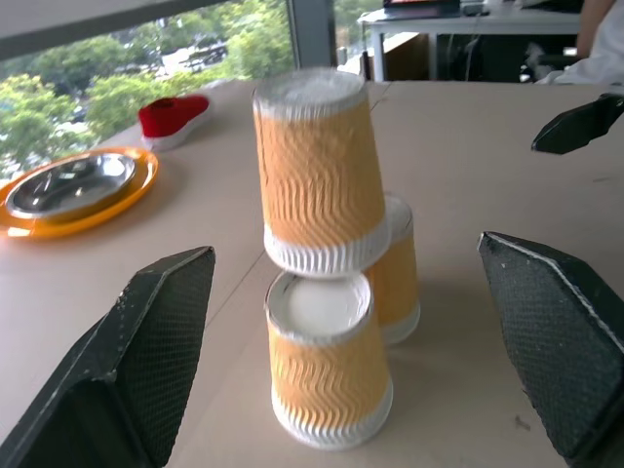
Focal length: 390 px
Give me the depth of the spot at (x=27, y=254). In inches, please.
15.3 inches
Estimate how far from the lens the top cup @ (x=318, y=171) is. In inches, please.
6.3 inches
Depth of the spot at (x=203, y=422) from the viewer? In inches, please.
9.0 inches
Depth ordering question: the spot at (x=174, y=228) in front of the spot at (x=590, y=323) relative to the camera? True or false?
False
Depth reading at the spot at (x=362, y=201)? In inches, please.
6.8 inches
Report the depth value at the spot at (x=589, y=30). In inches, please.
40.4 inches
